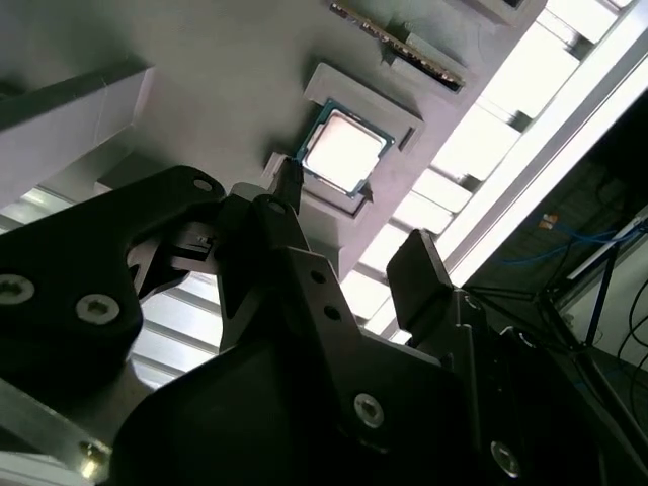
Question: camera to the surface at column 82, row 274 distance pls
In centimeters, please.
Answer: ~7.0 cm

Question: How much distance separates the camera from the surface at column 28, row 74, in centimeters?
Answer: ~19.3 cm

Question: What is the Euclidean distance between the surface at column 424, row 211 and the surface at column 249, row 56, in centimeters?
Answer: ~12.6 cm

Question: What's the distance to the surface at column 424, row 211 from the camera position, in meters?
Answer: ~0.235 m

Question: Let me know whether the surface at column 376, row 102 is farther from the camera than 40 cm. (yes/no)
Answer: no

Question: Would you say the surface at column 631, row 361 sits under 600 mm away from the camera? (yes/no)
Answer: no

